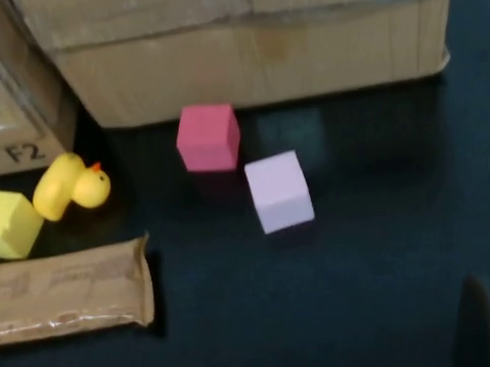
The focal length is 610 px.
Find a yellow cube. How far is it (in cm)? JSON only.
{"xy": [1, 225], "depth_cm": 43.2}
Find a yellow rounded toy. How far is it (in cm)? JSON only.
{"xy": [67, 182], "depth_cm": 45.4}
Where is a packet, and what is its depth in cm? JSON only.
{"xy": [87, 291], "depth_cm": 40.5}
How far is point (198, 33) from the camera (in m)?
0.434
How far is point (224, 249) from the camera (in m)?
0.426
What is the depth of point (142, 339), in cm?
39.6
